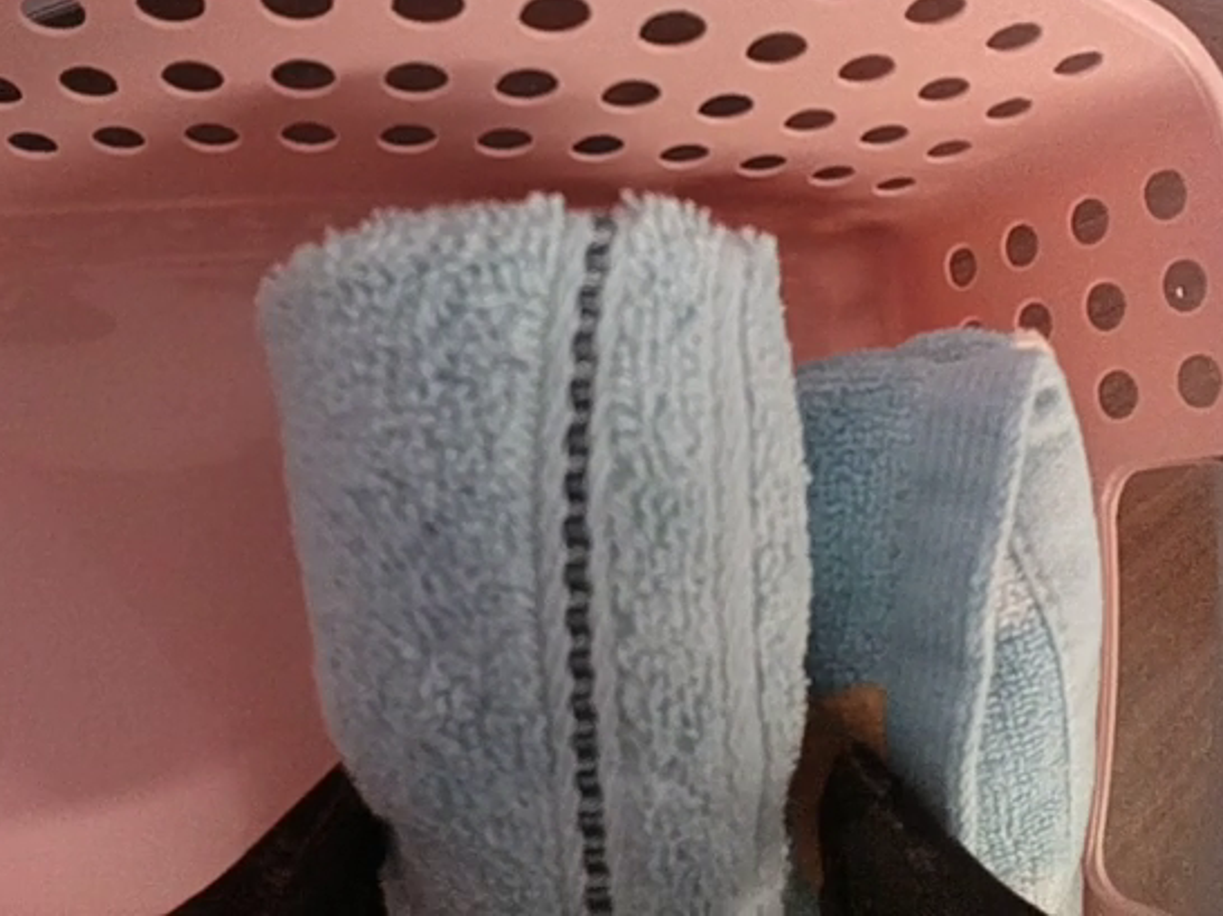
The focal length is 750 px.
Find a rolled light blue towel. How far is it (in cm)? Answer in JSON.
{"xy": [549, 516], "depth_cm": 6.2}
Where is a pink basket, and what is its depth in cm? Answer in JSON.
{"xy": [70, 516], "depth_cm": 10.0}
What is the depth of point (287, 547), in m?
0.11
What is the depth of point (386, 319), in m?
0.06
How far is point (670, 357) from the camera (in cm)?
6.5
